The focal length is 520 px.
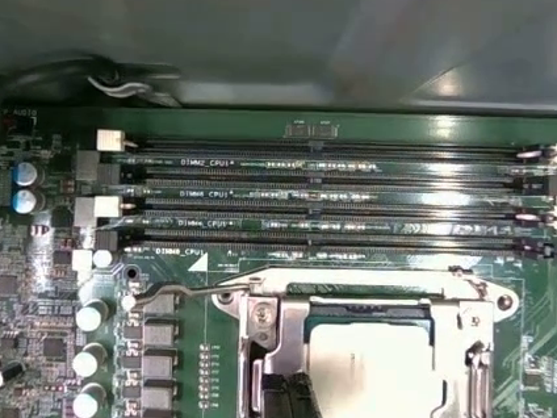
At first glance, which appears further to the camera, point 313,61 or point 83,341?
point 83,341

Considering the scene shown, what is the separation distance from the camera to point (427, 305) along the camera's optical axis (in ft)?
0.57

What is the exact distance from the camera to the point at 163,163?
0.17 metres

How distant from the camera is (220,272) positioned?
17.7 cm

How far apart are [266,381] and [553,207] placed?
0.10 meters

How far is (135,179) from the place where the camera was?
171mm

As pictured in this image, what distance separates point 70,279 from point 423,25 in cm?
13.7

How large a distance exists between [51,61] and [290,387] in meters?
0.11

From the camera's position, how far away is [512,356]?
0.18 metres

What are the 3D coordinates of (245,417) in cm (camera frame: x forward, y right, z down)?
(17.4, -1.1, 6.9)

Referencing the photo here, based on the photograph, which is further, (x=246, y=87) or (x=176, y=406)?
(x=176, y=406)

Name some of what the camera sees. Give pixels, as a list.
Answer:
- thin wire locking lever [188, 289]

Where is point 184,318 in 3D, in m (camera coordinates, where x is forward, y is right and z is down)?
(0.177, -0.032, 0.037)

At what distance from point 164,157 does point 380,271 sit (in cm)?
8.2

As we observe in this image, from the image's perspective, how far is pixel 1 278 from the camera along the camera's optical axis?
17.3 centimetres

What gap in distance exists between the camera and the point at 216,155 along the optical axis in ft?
0.57

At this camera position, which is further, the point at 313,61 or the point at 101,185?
the point at 101,185

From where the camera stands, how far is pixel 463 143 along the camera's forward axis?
0.582 feet
